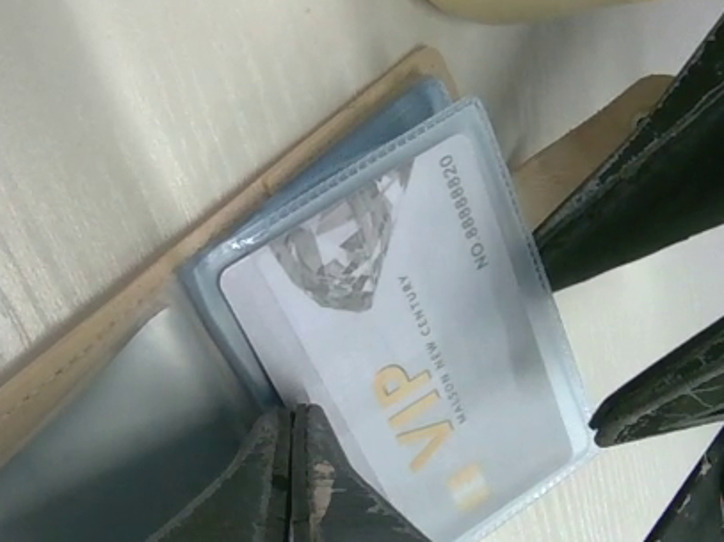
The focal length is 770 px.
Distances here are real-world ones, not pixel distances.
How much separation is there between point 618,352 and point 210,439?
15.9 centimetres

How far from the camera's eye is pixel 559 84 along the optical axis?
216mm

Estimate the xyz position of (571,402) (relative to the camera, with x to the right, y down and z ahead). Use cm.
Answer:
(4.7, 3.0, 17.6)

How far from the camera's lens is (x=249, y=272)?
133 millimetres

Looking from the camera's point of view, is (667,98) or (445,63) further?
(445,63)

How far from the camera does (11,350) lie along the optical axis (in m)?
0.114

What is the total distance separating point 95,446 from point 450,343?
7.2cm

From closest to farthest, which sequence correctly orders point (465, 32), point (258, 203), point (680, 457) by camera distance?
point (258, 203) → point (465, 32) → point (680, 457)

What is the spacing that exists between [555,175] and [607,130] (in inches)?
0.63

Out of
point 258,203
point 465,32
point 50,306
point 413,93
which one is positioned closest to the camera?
point 50,306

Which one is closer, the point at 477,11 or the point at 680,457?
the point at 477,11

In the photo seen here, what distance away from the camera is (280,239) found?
5.27 inches

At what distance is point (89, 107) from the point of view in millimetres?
122

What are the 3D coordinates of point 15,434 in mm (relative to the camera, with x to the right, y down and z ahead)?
(-54, 25, 113)

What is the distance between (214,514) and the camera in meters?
0.088

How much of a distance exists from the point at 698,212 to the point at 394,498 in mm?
94

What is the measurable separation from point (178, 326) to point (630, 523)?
0.200 metres

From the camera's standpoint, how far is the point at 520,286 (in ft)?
0.528

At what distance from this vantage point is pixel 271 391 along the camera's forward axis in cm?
14.1

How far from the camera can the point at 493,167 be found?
0.150m

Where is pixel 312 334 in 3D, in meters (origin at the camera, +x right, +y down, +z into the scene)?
(-0.009, 0.012, 0.141)

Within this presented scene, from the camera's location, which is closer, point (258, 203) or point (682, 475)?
point (258, 203)

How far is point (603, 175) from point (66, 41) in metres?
0.104
